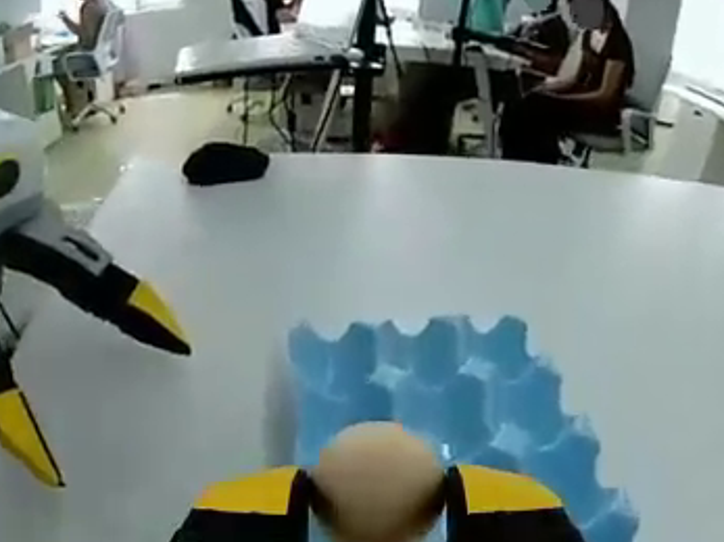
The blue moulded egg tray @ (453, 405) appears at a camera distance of 20.9 centimetres.
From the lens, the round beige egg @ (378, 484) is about 10.0 centimetres away.
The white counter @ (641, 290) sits 35.0 centimetres from the camera.
